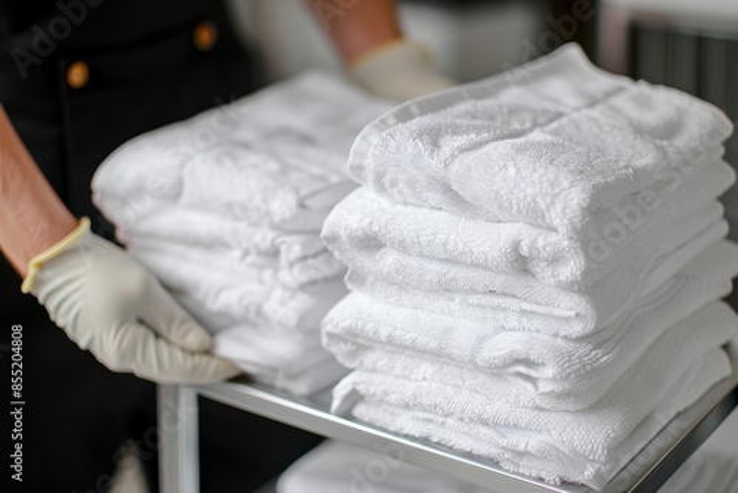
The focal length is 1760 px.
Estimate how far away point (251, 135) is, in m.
1.688
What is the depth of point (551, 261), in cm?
136.0
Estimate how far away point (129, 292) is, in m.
1.545
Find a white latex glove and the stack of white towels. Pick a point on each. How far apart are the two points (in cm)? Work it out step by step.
White latex glove: at (121, 312), depth ≈ 154.2 cm
Stack of white towels: at (247, 219), depth ≈ 156.3 cm
Gap in the image plane ≈ 13.6 cm
Depth gap = 156.3 - 154.2 = 2.1 cm
Straight-line distance = sqrt(gap in the image plane^2 + depth gap^2) = sqrt(13.6^2 + 2.1^2) = 13.8 cm
